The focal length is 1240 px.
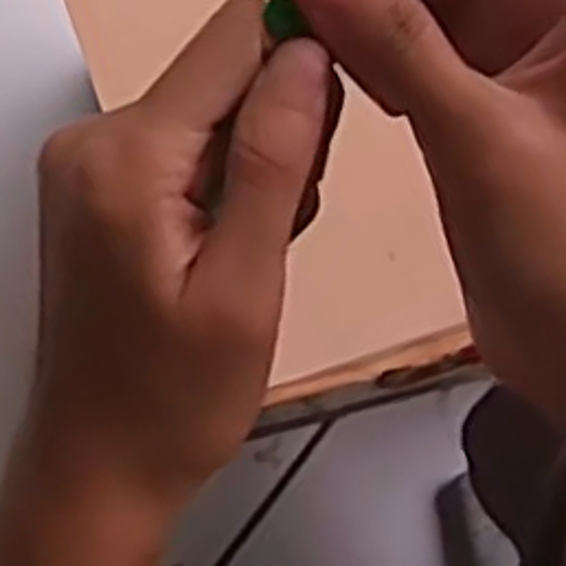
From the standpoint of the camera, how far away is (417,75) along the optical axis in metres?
0.234

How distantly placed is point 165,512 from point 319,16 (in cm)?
10.7

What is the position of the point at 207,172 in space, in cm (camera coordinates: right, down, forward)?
(-1.5, -2.2, 24.7)

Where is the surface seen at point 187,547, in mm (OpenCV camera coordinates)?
(-53, 146, 697)

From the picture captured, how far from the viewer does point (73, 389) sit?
258 millimetres

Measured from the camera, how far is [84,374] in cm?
25.5

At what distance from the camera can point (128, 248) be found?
0.239 meters

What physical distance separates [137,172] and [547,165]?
0.078 m

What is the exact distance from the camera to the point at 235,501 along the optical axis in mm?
703

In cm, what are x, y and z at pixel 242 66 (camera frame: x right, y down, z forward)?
(-0.8, -4.3, 24.3)

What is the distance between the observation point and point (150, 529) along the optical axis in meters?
0.263

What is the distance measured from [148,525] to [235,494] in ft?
1.461

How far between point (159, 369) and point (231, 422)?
0.81 inches

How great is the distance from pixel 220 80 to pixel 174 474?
81mm

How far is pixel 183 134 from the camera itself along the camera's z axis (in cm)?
24.2

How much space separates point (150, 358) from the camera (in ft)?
0.797

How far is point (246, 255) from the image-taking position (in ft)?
0.782
